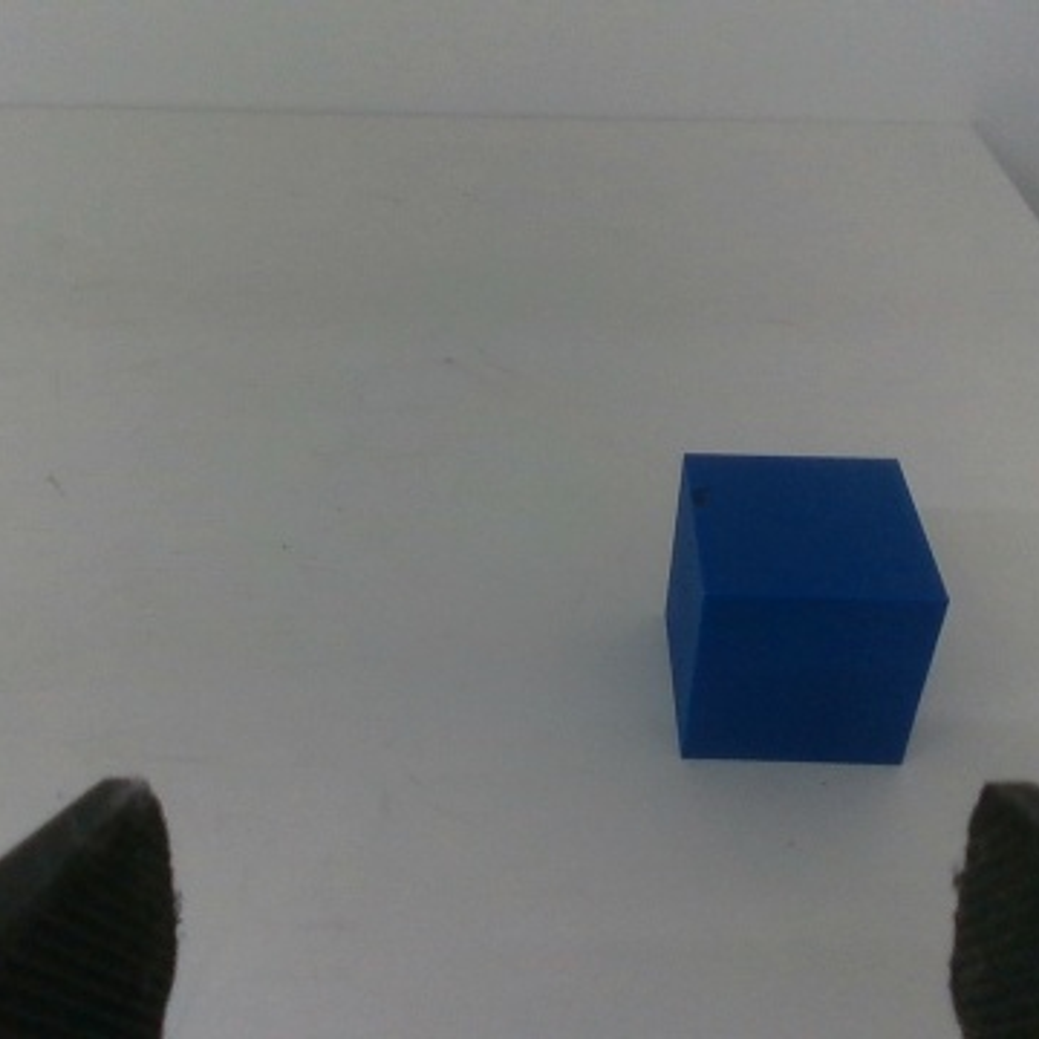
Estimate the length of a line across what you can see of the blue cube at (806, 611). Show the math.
Physical size ≈ 7.0 cm
Opposite edges: (802, 759), (812, 456)
Size in the image = sqrt((812 - 802)^2 + (759 - 456)^2) = 303 px
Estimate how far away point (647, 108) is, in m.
0.606
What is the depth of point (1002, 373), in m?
0.444
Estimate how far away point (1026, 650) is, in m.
0.338
